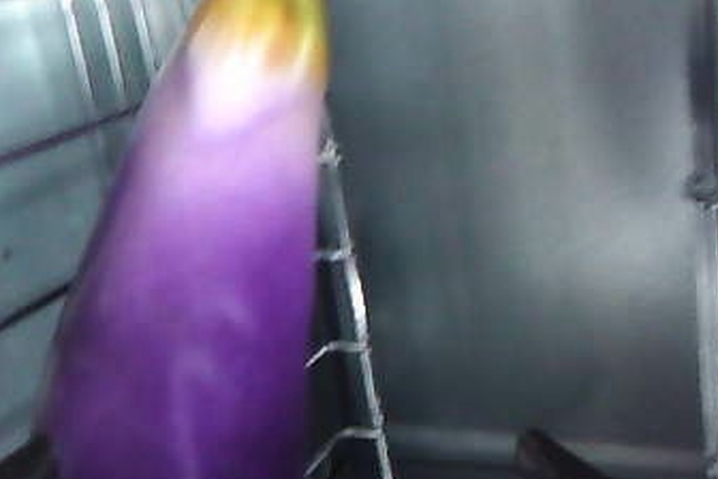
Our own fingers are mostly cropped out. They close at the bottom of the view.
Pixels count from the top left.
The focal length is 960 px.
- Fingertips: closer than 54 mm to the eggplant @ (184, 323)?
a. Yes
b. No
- a
